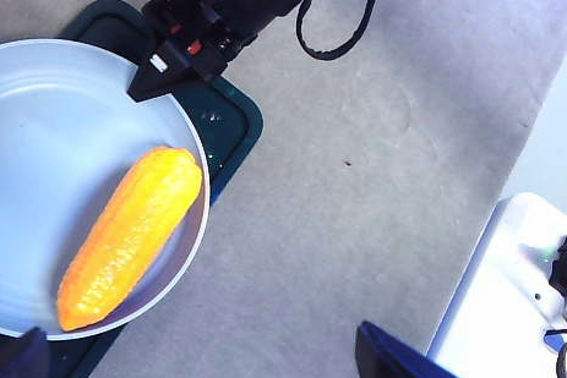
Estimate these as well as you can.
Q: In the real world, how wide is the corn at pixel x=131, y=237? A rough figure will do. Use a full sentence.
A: The physical width of the corn at pixel x=131, y=237 comes out to 2 inches.
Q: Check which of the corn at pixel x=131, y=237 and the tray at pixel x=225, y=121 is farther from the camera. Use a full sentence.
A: Of the corn at pixel x=131, y=237 and the tray at pixel x=225, y=121, the one with the larger depth is the tray.
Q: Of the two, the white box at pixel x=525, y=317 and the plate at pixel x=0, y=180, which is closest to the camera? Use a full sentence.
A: Of the white box at pixel x=525, y=317 and the plate at pixel x=0, y=180, the one in front from the camera's view is the plate.
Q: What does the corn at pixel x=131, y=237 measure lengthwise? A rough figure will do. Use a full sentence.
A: Taking its longest dimension, the corn at pixel x=131, y=237 measures about 5 inches.
